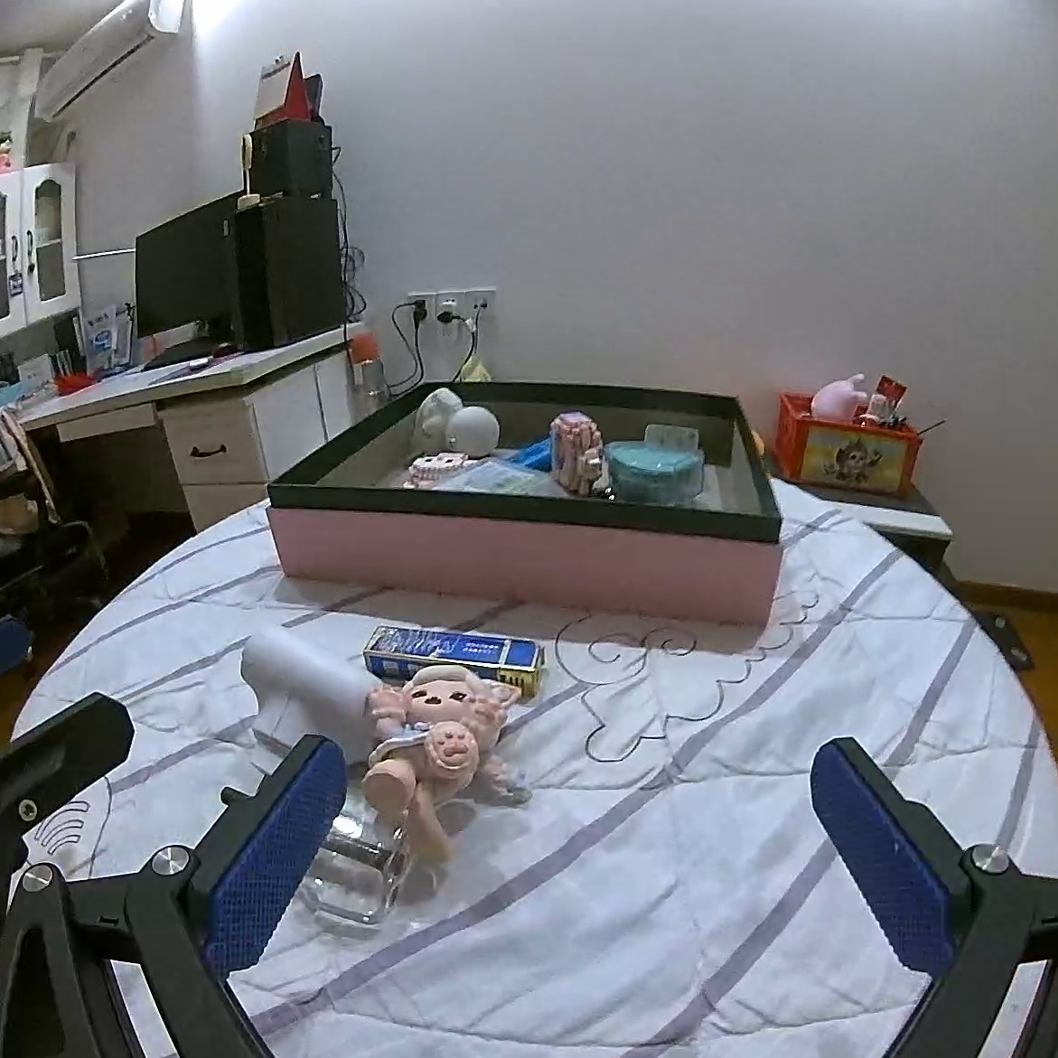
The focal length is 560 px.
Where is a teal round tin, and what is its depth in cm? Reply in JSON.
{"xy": [654, 472], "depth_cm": 34.9}
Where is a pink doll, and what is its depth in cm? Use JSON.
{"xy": [442, 734], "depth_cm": 15.4}
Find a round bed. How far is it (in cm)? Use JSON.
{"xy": [767, 734], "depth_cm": 21.1}
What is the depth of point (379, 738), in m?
0.171
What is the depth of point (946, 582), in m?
1.084
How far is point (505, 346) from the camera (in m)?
1.358
